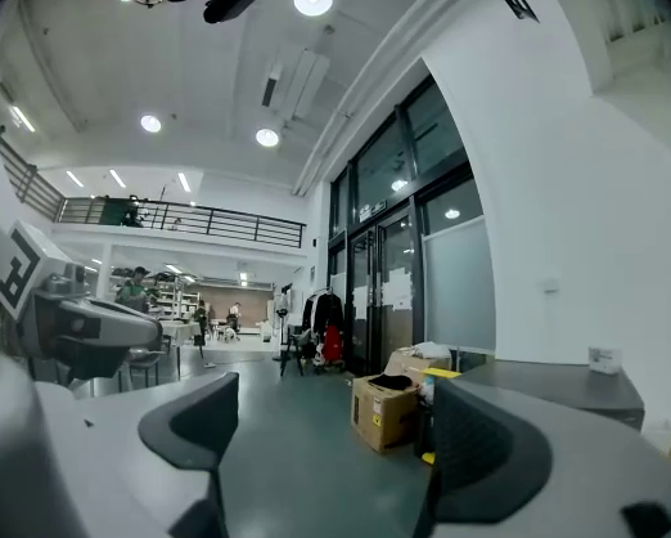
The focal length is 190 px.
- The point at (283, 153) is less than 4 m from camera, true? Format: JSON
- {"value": false}
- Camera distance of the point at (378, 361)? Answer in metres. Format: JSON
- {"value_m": 2.6}
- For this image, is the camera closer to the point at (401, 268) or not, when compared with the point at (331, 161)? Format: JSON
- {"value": true}
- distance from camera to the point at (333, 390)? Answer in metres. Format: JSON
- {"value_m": 2.3}
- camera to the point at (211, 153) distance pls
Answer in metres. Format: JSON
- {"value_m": 4.6}
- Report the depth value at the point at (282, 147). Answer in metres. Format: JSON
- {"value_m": 5.0}
